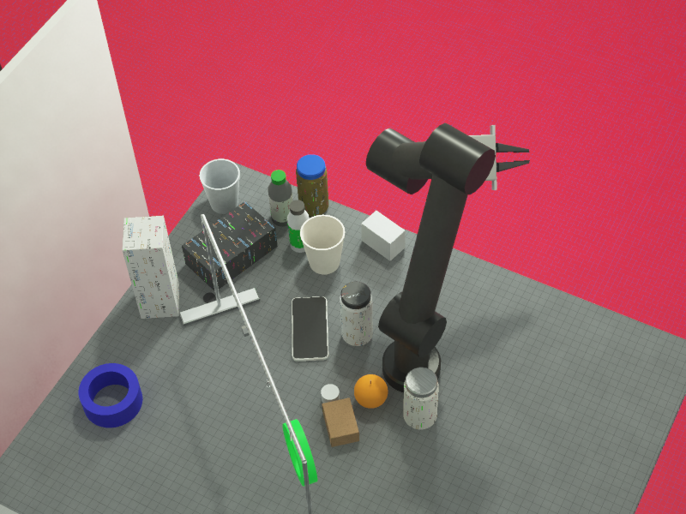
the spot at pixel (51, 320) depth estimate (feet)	9.7
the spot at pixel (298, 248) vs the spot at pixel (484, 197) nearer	spot at pixel (298, 248)
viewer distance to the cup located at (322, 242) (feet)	8.6
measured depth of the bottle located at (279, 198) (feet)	8.6
